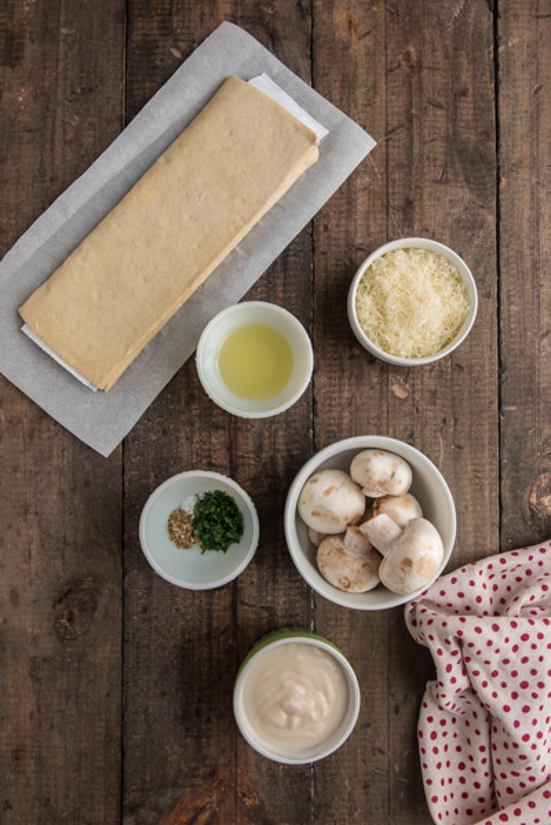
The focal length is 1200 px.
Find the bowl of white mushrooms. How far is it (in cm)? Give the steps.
Position in the image: (369, 522)
Endpoints: (360, 435), (379, 609)
Apparent size = √((379 - 360)² + (609 - 435)²) = 175 px
Real size ≈ 12.7 cm
Distance from the camera = focal length · real size / apparent size = 1200 · 12.7 / 175 = 87.1 cm
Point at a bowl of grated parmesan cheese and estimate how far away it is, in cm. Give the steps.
Position in the image: (412, 302)
Endpoints: (357, 338), (466, 265)
Apparent size = √((466 - 357)² + (338 - 265)²) = 131 px
Real size ≈ 9.9 cm
Distance from the camera = focal length · real size / apparent size = 1200 · 9.9 / 131 = 90.7 cm
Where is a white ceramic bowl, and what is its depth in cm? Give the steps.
Position in the image: (419, 489)
Endpoints: (300, 573), (431, 462)
Apparent size = √((431 - 300)² + (573 - 462)²) = 172 px
Real size ≈ 12.5 cm
Distance from the camera = focal length · real size / apparent size = 1200 · 12.5 / 172 = 87.2 cm
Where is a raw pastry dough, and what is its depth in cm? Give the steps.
Position in the image: (171, 232)
Endpoints: (58, 353), (281, 108)
Apparent size = √((281 - 58)² + (353 - 108)²) = 331 px
Real size ≈ 25.3 cm
Distance from the camera = focal length · real size / apparent size = 1200 · 25.3 / 331 = 91.7 cm
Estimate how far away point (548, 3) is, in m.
0.951
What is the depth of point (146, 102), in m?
0.934
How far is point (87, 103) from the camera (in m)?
0.934
